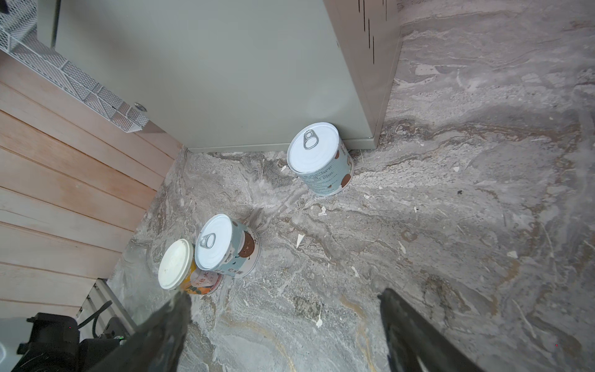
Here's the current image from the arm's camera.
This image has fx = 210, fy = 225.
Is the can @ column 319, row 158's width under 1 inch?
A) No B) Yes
A
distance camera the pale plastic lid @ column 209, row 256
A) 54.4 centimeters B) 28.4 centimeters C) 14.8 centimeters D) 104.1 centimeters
B
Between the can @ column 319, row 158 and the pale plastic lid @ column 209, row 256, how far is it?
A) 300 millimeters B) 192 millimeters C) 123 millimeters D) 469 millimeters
B
